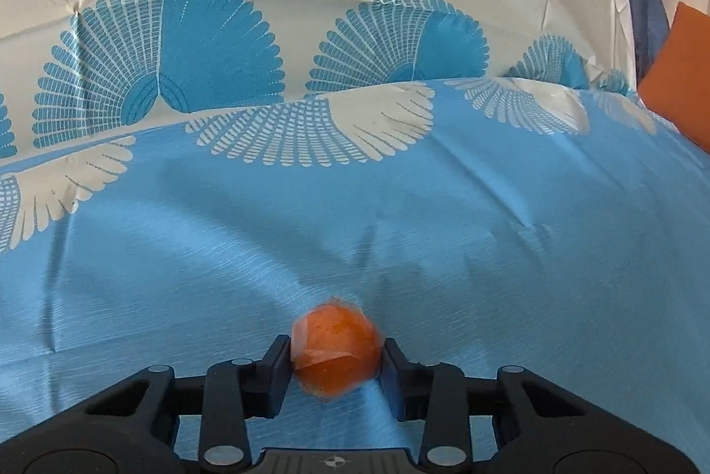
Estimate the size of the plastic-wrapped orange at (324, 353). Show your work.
Actual span ≈ 3.3 cm
Endpoints: (294, 371), (374, 325)
Span in pixels = √((374 - 294)² + (371 - 325)²) = 92 px
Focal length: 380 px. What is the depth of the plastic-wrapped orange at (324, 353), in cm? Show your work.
Depth = focal length · actual span / span in pixels = 380 · 3.3 / 92 = 13.6 cm
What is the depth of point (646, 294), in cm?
20.8
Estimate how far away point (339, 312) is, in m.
0.135
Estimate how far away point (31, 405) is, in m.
0.129
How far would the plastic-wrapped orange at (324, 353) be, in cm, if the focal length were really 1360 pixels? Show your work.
Depth = focal length · actual span / span in pixels = 1360 · 3.3 / 92 = 48.8 cm
